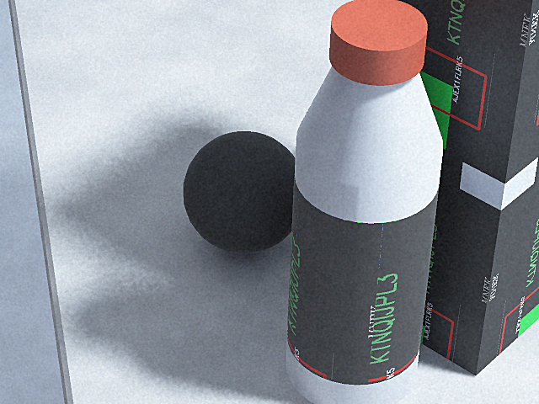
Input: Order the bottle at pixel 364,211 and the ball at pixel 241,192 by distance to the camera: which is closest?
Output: bottle
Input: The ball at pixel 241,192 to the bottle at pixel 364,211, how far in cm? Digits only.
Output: 10.2
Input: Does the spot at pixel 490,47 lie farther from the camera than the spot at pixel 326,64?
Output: no
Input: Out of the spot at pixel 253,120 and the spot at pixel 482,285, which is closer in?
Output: spot at pixel 482,285
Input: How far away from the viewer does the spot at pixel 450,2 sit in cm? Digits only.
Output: 52.2
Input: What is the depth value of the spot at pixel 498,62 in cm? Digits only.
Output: 52.0
